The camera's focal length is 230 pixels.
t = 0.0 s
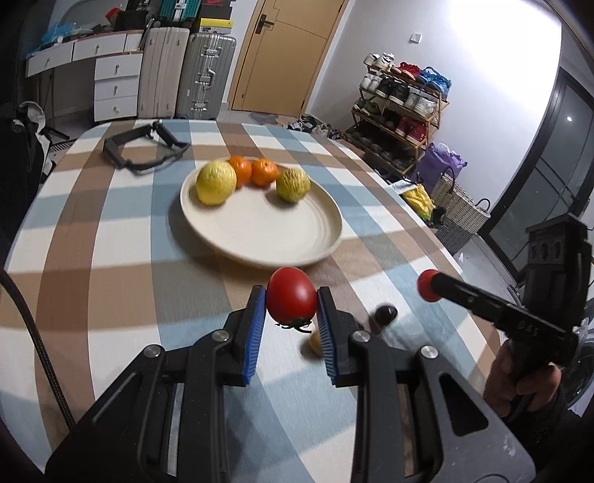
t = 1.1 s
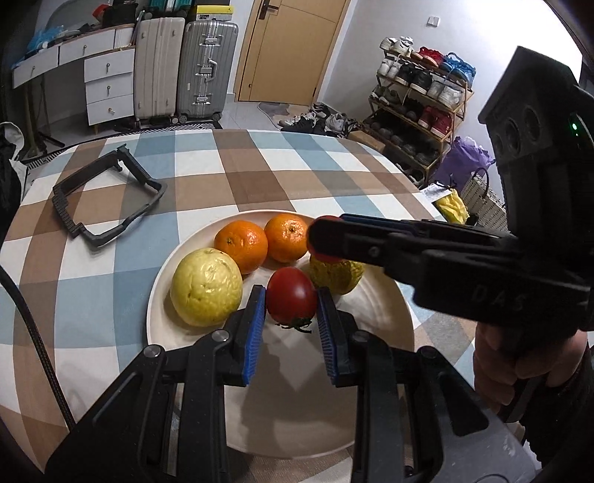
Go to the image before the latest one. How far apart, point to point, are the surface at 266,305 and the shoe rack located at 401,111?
1803 millimeters

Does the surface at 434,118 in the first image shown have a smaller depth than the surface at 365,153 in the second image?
no

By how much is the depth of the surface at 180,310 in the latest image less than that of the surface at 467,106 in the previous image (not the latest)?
951 millimeters

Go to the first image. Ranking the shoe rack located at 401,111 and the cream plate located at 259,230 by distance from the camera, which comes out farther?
the shoe rack

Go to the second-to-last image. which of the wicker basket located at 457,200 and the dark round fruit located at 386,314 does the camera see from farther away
the wicker basket

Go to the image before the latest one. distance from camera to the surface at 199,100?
1347 millimeters

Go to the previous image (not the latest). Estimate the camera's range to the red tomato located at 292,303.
111 millimeters

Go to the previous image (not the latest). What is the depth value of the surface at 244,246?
231 millimeters

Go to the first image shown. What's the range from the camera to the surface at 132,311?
144 millimeters

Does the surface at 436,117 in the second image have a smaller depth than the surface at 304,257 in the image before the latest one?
no

